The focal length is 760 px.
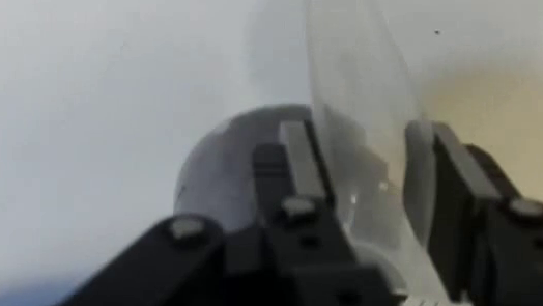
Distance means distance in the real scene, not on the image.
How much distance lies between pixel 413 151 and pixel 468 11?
0.474ft

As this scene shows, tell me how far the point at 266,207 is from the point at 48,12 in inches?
7.12

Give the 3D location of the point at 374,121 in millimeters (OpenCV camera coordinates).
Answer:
(23, -7, 172)

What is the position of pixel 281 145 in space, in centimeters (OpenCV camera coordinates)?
(0.2, -0.2, 16.0)

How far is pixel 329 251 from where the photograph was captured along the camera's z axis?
0.386 feet

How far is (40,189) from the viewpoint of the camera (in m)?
0.33

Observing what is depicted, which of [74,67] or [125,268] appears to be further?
[74,67]

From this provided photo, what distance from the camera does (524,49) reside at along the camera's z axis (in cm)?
30.7

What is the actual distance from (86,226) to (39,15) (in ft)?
0.35

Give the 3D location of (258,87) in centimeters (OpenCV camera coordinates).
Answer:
(-0.5, -2.7, 30.8)

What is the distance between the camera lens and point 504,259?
0.13m

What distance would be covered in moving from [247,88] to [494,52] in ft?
0.33

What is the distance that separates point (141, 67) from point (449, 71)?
124mm

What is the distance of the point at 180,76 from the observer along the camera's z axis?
0.30 m

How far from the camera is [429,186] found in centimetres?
16.7

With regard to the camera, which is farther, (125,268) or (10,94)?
(10,94)

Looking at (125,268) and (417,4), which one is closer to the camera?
(125,268)

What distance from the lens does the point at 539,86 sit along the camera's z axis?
1.046 feet

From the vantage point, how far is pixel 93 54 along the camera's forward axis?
0.29m

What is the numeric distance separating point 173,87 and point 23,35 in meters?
0.06

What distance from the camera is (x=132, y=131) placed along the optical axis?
31.5cm
